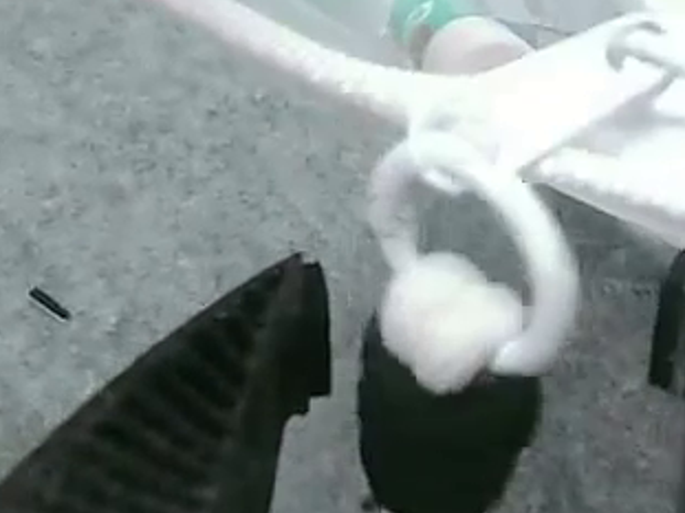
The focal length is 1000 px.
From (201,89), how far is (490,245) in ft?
0.33

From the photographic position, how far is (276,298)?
129 millimetres

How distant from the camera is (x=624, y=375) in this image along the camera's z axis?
11.18 inches

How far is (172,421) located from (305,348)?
0.079 feet

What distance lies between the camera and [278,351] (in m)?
0.12

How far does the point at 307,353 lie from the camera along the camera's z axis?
4.99 inches

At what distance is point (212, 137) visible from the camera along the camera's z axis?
0.999 feet

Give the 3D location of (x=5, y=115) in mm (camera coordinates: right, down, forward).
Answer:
(-101, -43, 305)

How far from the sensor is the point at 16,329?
28.5 centimetres

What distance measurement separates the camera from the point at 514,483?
10.81 inches

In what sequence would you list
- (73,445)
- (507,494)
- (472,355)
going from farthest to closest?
1. (507,494)
2. (472,355)
3. (73,445)

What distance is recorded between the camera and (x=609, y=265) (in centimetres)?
29.4

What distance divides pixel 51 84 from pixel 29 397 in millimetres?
95

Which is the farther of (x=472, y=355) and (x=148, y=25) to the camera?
(x=148, y=25)

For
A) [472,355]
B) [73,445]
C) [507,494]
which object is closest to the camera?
[73,445]

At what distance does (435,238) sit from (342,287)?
0.03m

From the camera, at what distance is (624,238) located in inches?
11.66

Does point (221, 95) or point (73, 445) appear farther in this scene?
point (221, 95)

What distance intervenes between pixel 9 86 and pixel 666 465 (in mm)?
221

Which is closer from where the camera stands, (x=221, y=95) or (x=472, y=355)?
(x=472, y=355)

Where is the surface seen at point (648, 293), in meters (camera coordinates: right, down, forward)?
(0.090, 0.011, 0.292)

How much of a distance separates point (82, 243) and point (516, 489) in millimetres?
139

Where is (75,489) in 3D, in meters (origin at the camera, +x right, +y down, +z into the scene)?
(-0.025, 0.021, 0.098)
